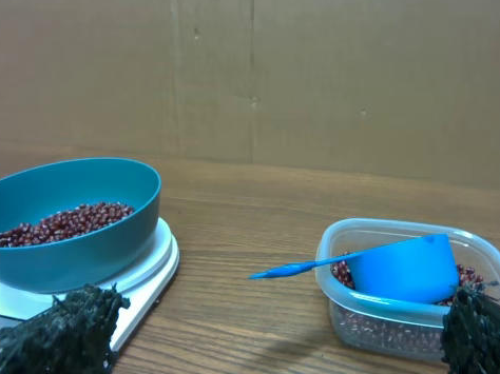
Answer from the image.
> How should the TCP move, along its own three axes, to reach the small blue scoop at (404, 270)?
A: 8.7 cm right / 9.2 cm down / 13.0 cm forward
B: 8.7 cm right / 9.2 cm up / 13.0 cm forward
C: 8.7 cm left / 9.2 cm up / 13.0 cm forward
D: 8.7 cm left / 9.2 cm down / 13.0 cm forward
A
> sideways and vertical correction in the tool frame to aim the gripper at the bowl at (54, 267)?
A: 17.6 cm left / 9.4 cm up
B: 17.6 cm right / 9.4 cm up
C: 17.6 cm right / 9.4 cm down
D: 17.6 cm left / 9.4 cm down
D
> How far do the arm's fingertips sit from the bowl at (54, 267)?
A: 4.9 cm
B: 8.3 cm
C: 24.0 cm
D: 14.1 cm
C
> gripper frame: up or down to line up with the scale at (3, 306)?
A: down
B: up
A
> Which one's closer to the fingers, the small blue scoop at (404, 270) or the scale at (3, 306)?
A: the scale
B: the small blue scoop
B
